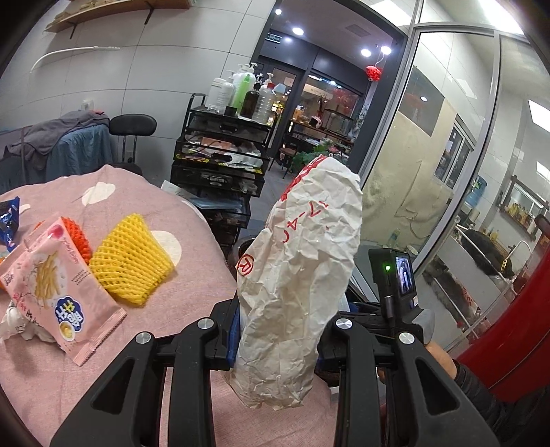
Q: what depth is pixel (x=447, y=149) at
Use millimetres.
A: ~1627 mm
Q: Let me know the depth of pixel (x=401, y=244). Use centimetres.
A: ~210.8 cm
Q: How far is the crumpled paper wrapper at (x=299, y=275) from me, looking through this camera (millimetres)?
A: ~81 mm
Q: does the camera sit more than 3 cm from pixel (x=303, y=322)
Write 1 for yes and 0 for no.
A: 1
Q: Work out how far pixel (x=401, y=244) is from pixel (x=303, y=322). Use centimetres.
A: ~247.8 cm
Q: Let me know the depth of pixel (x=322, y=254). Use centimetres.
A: ~8.0 cm
